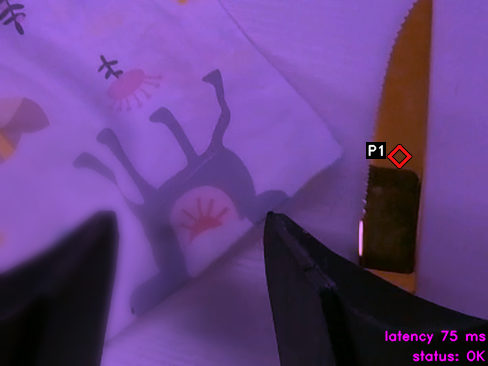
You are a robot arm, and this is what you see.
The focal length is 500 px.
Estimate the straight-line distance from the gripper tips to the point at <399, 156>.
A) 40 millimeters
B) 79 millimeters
B
